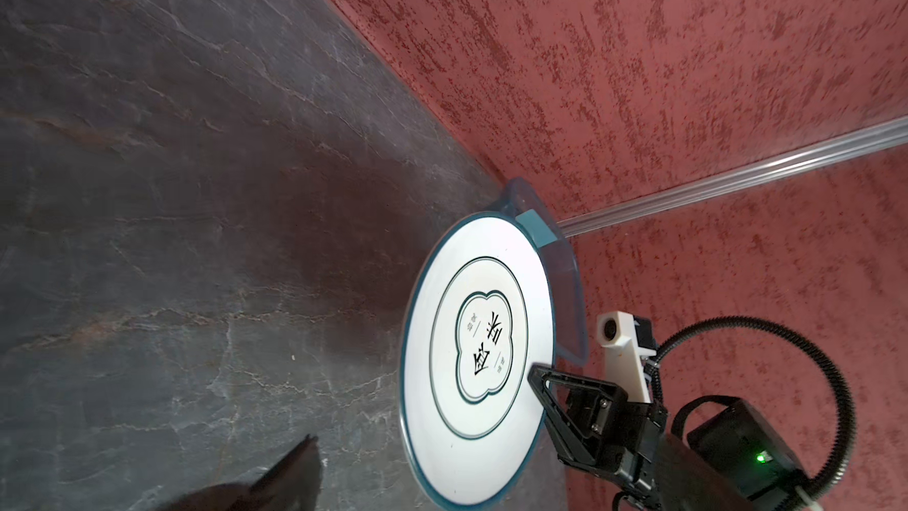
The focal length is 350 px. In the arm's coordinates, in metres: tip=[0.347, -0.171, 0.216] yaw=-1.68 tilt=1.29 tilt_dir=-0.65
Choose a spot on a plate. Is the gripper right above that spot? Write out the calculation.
Plate: pixel (479, 330)
Where the gripper would land: (142, 464)
Error right in the picture ≈ 0.107 m
Error up in the picture ≈ 0.074 m
Picture right, in the arm's axes = (cos(yaw), sin(yaw)) = (cos(-1.68), sin(-1.68)) = (-0.109, -0.994)
Picture up, in the arm's axes = (-sin(yaw), cos(yaw)) = (0.994, -0.109)
Move = error right × picture right + error up × picture up = 0.107 × (-0.109, -0.994) + 0.074 × (0.994, -0.109) = (0.062, -0.114) m
Target = tip + move = (0.347, -0.171) + (0.062, -0.114) = (0.409, -0.285) m
Distance to move = √(0.062² + (-0.114)²) = 0.130 m
Lined up (within 0.02 m)? 0.130 ≥ 0.02, so no
